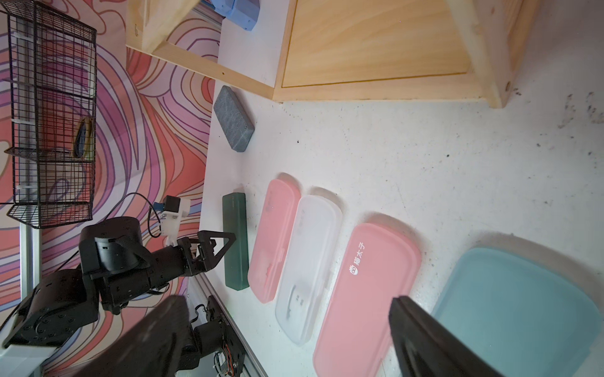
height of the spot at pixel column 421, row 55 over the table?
0.9 inches

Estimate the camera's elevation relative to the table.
9.7 inches

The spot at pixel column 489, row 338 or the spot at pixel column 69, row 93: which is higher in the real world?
the spot at pixel column 69, row 93

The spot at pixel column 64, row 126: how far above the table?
12.3 inches

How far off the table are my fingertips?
7.1 inches

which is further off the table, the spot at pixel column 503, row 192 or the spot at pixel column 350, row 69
the spot at pixel column 350, row 69

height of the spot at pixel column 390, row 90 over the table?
1.0 inches

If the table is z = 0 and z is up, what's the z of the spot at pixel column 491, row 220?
0.0 inches

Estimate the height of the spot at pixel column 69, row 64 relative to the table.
12.1 inches

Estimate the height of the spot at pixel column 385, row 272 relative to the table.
0.6 inches

